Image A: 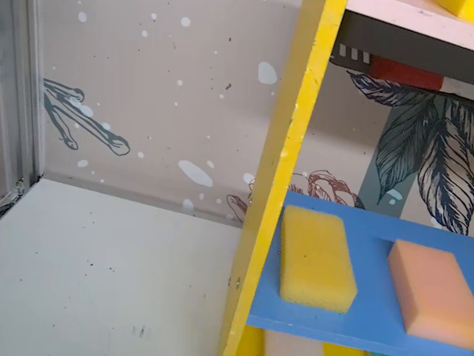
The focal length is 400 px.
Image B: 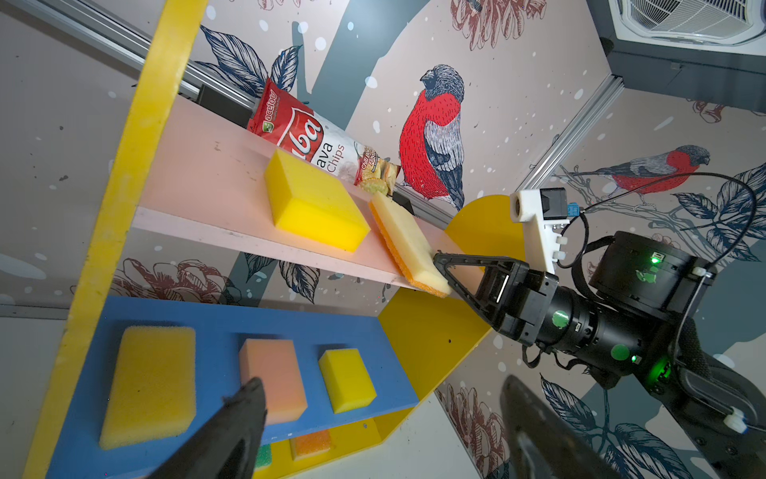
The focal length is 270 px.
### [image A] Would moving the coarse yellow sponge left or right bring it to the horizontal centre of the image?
Left.

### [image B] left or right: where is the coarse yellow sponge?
Left.

